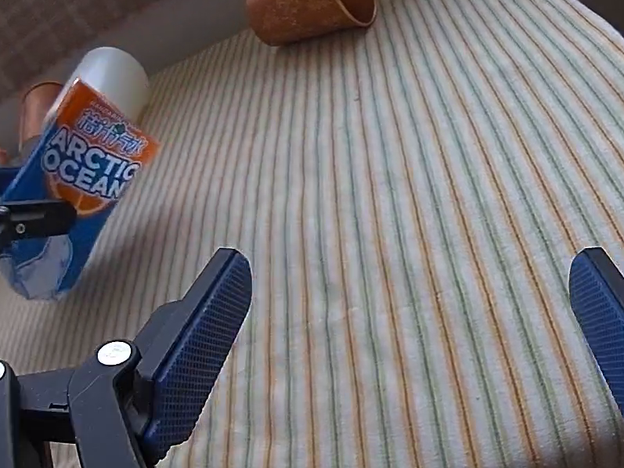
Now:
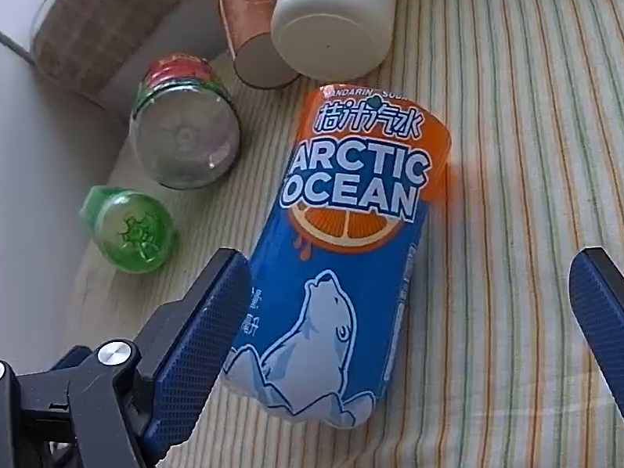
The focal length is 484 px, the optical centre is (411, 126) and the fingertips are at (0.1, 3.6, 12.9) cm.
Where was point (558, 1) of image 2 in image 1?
[225, 133]
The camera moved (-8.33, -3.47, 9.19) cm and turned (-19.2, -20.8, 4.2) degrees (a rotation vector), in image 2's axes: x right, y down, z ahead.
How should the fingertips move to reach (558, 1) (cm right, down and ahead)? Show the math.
Same point in image 1: (225, 133)
Lens distortion: too large to triangulate
Estimated depth ≈ 22.2 cm
Right of the camera ≈ 7.2 cm
Down from the camera ≈ -6.1 cm
Offset = (right, down, depth) − fingertips = (7.2, -6.1, 22.2) − (0.1, 3.6, 12.9) = (7.1, -9.7, 9.3) cm
Would the fingertips close on that exact spot? no
